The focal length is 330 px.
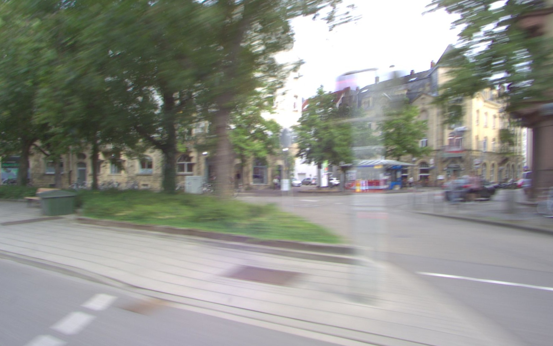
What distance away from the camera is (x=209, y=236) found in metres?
7.39

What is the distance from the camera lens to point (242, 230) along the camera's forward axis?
286 inches

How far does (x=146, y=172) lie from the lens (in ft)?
122

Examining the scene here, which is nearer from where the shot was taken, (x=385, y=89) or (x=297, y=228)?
(x=385, y=89)

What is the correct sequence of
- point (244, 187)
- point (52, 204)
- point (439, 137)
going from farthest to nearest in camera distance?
point (439, 137), point (244, 187), point (52, 204)

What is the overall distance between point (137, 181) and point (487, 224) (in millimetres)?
34691

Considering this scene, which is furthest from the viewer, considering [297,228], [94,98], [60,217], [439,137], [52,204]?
[439,137]

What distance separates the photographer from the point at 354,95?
4.16 m

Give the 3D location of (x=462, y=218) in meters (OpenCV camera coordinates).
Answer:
(6.58, 1.56, 11.61)

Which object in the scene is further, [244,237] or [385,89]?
[244,237]

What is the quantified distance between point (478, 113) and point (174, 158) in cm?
5021

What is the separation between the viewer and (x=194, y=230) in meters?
7.63

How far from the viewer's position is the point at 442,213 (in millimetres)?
13067

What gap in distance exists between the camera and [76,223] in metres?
9.77

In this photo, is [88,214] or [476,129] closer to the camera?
[88,214]

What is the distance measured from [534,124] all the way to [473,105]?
1456 inches

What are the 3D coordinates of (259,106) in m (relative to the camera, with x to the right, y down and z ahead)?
(-0.44, -1.73, 8.97)

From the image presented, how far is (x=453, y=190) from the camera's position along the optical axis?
17.1 m

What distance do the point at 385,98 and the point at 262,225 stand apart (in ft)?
13.4

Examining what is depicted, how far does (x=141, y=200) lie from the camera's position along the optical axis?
10488 millimetres

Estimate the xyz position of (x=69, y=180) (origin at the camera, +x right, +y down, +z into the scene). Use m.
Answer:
(-23.14, 0.80, 37.28)

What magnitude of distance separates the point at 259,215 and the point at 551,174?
1345cm

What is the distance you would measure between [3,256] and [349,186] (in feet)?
111
